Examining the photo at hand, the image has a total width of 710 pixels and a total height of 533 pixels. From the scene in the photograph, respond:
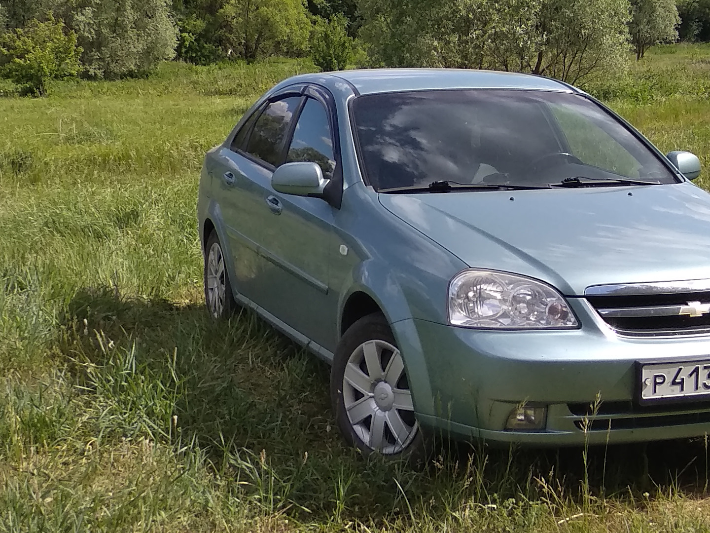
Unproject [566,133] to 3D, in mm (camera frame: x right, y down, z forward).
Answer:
(1034, -649, 4530)

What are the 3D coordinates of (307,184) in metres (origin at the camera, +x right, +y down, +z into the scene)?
(-0.20, -0.35, 3.96)

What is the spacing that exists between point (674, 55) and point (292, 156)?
207 ft

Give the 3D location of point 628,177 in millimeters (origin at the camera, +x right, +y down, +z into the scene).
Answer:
(1266, -412, 4285)

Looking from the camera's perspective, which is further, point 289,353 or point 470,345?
point 289,353

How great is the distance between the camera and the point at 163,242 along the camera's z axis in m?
7.50

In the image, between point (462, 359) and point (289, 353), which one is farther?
point (289, 353)

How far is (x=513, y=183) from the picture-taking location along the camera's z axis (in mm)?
4048

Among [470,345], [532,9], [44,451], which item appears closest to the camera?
[470,345]

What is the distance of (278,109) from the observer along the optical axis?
5206mm

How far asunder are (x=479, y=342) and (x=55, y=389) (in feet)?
6.82

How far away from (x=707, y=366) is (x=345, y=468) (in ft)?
4.41

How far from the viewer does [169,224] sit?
27.0 ft

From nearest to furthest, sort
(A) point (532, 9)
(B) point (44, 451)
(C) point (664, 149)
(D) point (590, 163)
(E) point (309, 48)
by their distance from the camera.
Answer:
(B) point (44, 451) → (D) point (590, 163) → (C) point (664, 149) → (A) point (532, 9) → (E) point (309, 48)

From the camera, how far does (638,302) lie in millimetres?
3034

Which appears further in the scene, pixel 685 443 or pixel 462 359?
pixel 685 443

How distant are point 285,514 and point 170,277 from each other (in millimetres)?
3596

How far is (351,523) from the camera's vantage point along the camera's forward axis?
10.3 feet

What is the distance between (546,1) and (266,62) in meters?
37.3

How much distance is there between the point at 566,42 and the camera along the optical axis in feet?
82.9

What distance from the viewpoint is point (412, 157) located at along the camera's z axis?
13.4 ft

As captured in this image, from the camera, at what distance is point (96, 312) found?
18.4ft

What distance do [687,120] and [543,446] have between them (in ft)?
49.8
